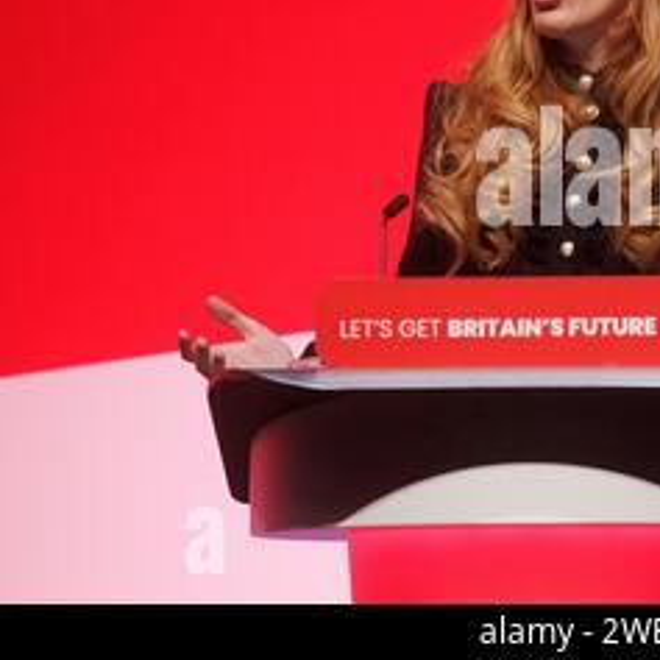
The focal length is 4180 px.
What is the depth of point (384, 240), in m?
4.363
